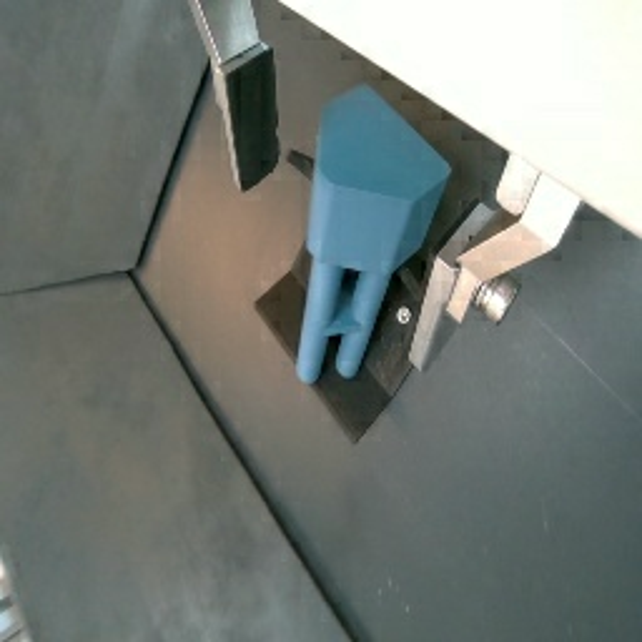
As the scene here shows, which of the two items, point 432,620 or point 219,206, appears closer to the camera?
point 432,620

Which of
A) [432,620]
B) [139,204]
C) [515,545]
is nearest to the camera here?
[515,545]

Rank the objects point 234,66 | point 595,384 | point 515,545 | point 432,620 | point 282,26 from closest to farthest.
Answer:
point 234,66 → point 595,384 → point 515,545 → point 432,620 → point 282,26

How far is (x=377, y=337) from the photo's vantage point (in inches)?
12.06

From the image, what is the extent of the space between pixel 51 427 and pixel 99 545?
0.11 m

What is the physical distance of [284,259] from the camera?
0.35m

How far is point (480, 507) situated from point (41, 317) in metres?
0.47

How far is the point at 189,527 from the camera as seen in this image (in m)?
0.36

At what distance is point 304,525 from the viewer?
14.33 inches

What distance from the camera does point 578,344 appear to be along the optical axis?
0.24 m

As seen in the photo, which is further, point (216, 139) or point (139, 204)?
point (139, 204)

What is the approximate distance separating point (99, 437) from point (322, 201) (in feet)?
1.09

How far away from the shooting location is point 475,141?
26.7 cm

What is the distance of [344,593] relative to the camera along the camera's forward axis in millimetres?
347

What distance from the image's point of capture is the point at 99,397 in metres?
0.41

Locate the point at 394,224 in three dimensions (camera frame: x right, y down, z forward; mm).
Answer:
(39, -34, 186)

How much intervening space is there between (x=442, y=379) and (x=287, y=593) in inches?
7.82

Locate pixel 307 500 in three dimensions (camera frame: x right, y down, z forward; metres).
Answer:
(-0.006, 0.124, 0.360)

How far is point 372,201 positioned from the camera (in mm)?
178

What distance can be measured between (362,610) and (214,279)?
271mm

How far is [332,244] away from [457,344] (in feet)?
0.44

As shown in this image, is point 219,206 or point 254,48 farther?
point 219,206

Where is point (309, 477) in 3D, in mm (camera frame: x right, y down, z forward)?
(-4, 107, 357)
